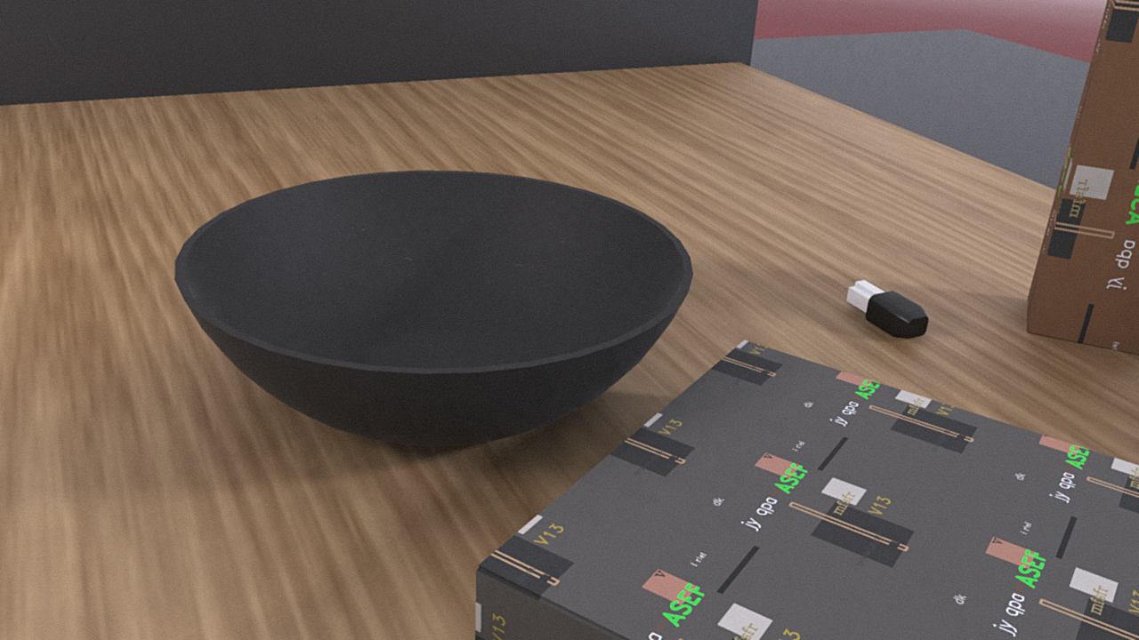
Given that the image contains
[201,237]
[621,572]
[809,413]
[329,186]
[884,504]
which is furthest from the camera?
[329,186]

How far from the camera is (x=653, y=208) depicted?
57.5 cm

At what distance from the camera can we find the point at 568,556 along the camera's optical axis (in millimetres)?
268

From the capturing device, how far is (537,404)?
0.315 meters

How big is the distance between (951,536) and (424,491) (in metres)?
0.156

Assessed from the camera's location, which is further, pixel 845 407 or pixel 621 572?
pixel 845 407

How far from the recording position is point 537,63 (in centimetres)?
83.7

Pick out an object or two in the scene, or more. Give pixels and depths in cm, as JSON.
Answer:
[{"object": "plug", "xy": [889, 310], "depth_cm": 44.5}]

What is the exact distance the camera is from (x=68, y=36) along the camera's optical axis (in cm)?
68.8

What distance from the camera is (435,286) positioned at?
0.438m

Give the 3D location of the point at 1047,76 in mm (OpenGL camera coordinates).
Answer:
(2262, 1151, -4994)

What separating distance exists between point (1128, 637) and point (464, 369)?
0.587 ft

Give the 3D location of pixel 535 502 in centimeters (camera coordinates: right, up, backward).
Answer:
(-1.1, -5.7, -33.0)

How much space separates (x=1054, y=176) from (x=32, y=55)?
11.572 feet

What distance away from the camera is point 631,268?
1.335 ft

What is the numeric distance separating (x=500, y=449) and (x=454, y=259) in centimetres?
11.4

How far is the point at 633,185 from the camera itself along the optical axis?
1.996 feet
